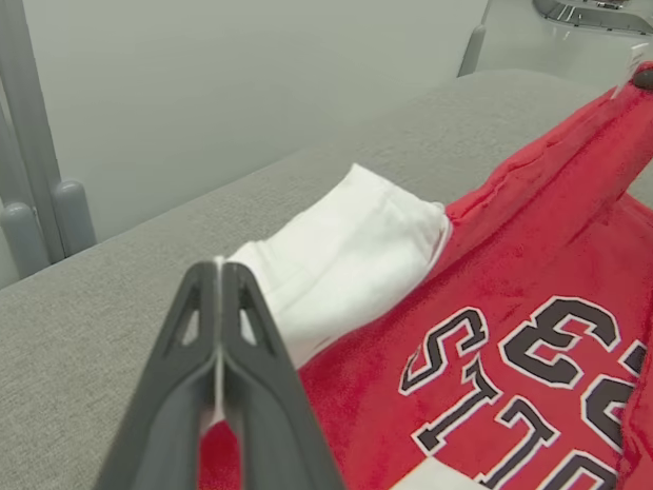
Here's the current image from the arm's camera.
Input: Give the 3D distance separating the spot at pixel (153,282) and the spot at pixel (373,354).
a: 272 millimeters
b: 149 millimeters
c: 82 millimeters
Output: b: 149 millimeters
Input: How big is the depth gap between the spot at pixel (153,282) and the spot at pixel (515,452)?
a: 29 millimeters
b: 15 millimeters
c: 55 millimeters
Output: c: 55 millimeters
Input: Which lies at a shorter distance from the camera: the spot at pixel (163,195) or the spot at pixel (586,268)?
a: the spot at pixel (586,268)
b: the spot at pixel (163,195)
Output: a: the spot at pixel (586,268)
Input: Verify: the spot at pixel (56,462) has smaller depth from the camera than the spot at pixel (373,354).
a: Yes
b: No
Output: a: Yes
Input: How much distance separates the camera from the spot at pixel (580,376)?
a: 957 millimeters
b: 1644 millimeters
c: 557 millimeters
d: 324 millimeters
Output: d: 324 millimeters
